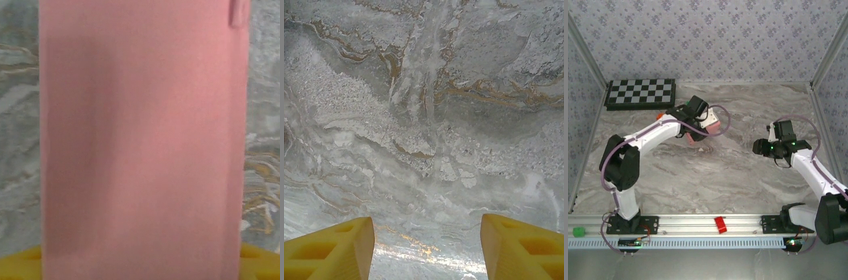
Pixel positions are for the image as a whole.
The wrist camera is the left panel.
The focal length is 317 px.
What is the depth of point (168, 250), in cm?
6.5
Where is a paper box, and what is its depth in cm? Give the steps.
Location: (141, 106)
Edges: (40, 138), (244, 138)
Size in the image = 244 - 40 = 204 px
True size ~ 4.2 cm
Depth = focal length * true size / size in the image = 317 * 4.2 / 204 = 6.5 cm
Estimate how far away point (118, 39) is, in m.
0.062
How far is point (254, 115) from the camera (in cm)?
18.2
